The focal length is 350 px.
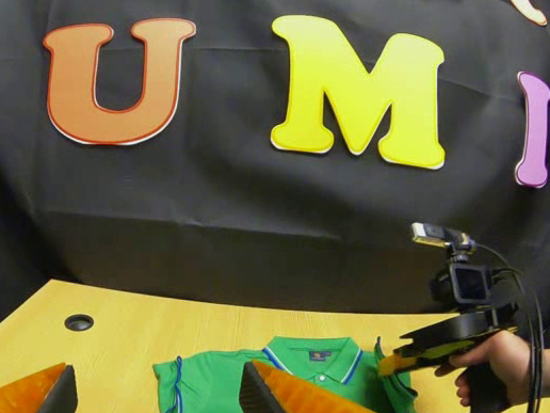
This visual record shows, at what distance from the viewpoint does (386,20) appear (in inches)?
22.79

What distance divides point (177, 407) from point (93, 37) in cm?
72.7

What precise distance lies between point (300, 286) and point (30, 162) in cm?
61.4

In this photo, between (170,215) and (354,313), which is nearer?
(170,215)

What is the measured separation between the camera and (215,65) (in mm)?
566

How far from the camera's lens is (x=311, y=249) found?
0.639 meters

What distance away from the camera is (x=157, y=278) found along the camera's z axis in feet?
2.064

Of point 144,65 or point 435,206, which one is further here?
point 435,206

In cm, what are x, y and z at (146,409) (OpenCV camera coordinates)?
(-13.6, 27.9, 32.3)

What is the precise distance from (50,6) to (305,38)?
534mm

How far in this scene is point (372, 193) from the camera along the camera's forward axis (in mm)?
630

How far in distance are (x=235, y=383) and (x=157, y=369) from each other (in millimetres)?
113

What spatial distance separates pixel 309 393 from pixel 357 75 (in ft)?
1.994

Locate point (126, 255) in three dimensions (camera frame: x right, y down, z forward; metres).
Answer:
(-0.287, 0.108, 0.610)

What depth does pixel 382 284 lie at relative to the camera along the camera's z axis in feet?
2.217

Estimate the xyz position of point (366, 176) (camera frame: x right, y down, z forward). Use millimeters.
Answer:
(173, -63, 623)

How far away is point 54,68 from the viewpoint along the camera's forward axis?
52.5 centimetres

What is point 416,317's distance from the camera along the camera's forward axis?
2.285 ft

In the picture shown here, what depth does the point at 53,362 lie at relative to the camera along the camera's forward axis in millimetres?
357

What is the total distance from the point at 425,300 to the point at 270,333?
1.248 feet
